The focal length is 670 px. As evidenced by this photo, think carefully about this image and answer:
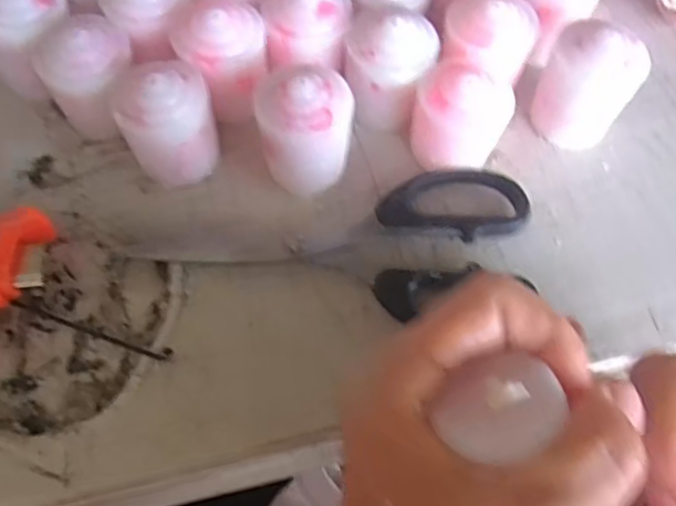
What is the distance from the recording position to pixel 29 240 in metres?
0.252

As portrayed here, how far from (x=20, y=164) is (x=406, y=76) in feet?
0.570

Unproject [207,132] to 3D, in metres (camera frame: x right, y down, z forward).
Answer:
(-0.054, -0.050, 0.276)

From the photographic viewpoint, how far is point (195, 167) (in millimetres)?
280

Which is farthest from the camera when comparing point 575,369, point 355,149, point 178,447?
point 355,149

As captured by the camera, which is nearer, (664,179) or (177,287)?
(177,287)

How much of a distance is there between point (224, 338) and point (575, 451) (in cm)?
14.4

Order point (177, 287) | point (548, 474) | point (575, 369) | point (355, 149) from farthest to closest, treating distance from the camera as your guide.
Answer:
point (355, 149) > point (177, 287) > point (575, 369) > point (548, 474)

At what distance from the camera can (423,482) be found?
15.9 cm

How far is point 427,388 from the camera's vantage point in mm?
171

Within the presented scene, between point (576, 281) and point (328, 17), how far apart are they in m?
0.152

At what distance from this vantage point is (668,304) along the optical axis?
0.914 feet

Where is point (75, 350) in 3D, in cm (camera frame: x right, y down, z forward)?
(-10.2, 3.8, 25.7)

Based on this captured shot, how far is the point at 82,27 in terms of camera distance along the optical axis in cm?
27.4

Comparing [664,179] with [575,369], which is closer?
[575,369]

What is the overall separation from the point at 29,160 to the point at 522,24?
22.3 cm

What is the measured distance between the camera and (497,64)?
283 mm

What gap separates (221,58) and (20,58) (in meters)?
0.086

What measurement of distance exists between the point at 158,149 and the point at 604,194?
0.633 feet

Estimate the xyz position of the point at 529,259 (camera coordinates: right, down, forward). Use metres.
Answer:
(0.079, 0.003, 0.281)

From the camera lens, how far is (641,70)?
0.283 meters

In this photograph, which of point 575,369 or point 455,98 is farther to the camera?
point 455,98

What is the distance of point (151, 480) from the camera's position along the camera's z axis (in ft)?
0.792
